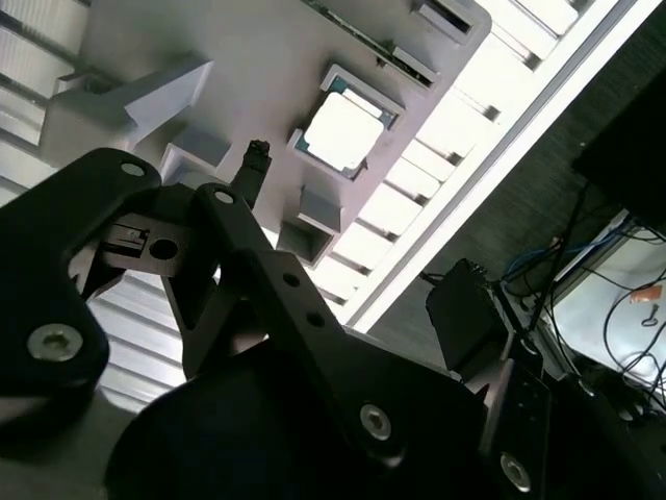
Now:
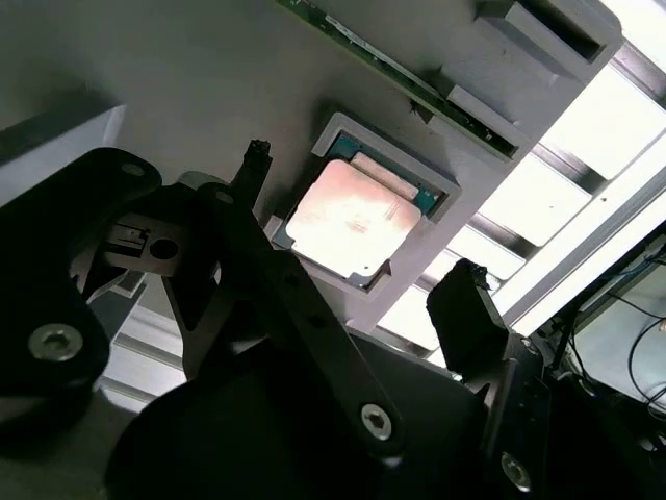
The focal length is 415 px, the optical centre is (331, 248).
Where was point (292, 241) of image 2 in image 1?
[308, 145]
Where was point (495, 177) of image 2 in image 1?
[429, 107]
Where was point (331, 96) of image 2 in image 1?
[331, 56]
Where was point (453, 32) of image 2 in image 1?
[399, 19]
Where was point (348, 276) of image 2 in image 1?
[341, 170]
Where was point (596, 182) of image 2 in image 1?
[494, 114]
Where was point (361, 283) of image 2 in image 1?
[349, 175]
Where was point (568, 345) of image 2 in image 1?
[545, 312]
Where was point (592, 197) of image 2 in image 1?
[492, 123]
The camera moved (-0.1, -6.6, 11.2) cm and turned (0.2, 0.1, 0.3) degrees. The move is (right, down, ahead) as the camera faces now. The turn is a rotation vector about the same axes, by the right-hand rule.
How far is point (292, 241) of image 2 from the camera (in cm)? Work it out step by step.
Same point in image 1: (308, 145)
Lens distortion: small
With the camera's turn undone = (308, 145) rotated by (-0.2, -0.1, -0.3) degrees = (307, 147)
Shift in y = 147 − 241 = -94 px
Pixels from centre = 147 − 248 = -101 px
Depth = (focal length × move down − pixels from centre × move ahead) ÷ shift = (415 × (-6.6) − (-101) × 11.2) ÷ (-94) = (-2739 − (-1131.2)) ÷ (-94) = -1607.8 ÷ (-94) = 17.1 cm
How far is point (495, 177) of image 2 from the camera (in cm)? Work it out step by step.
Same point in image 1: (429, 107)
Lens distortion: small
With the camera's turn undone = (429, 107) rotated by (-0.2, -0.1, -0.3) degrees = (427, 108)
Shift in y = 108 − 177 = -69 px
Pixels from centre = 108 − 248 = -140 px
Depth = (focal length × move down − pixels from centre × move ahead) ÷ shift = (415 × (-6.6) − (-140) × 11.2) ÷ (-69) = (-2739 − (-1568)) ÷ (-69) = -1171 ÷ (-69) = 17.0 cm
